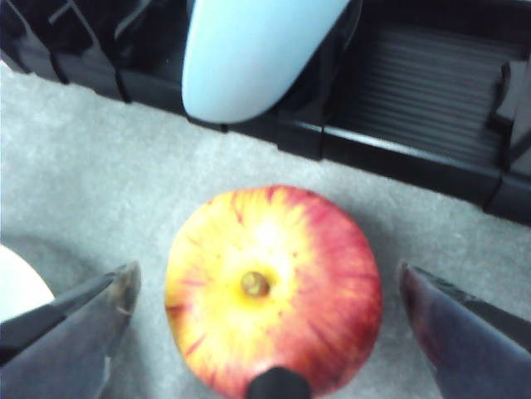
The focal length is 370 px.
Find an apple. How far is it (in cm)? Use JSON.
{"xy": [274, 287], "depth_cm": 10.5}
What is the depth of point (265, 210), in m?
0.11
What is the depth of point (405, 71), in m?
0.20
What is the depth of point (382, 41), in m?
0.21
